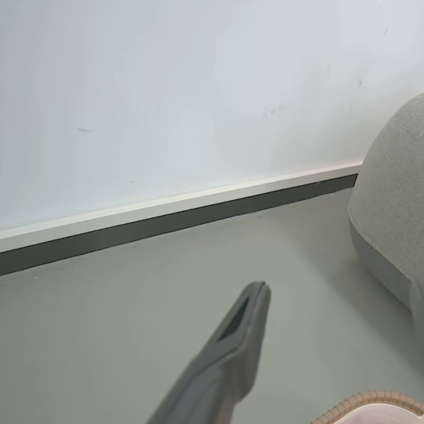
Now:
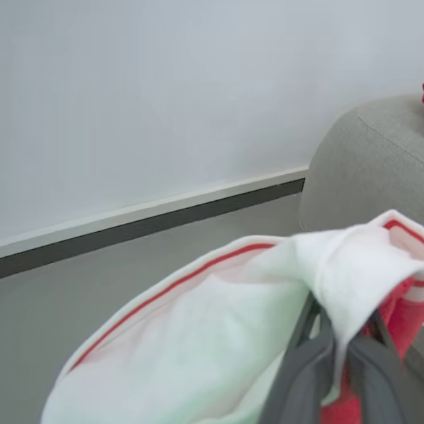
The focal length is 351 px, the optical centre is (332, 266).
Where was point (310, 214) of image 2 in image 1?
[366, 206]
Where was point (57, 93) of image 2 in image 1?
[114, 64]
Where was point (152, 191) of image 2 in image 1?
[196, 180]
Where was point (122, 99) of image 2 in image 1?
[177, 78]
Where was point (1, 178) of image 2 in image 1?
[46, 154]
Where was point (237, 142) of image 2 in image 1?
[284, 133]
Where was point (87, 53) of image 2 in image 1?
[149, 23]
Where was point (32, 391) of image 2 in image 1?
[70, 389]
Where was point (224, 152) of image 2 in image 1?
[269, 144]
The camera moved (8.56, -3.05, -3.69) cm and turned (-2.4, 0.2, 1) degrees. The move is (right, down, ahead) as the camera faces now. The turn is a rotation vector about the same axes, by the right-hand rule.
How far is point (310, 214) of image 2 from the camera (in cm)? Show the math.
In image 1: (366, 206)
Lens distortion: small
Without the rotation = (366, 206) rotated by (2.4, -0.2, -1) degrees = (364, 190)
Disparity in x = 364 - 310 = 54 px
Pixels from centre = 364 - 332 = 32 px
Depth = (focal length * move right - pixels from centre * move ahead) / disparity = (351 * 8.56 - 32 * (-3.69)) / 54 = (3004.56 - (-118.08)) / 54 = 3122.64 / 54 = 57.8 cm
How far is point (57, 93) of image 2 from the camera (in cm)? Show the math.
In image 1: (114, 64)
Lens distortion: too large to triangulate
Estimated depth: about 42.6 cm
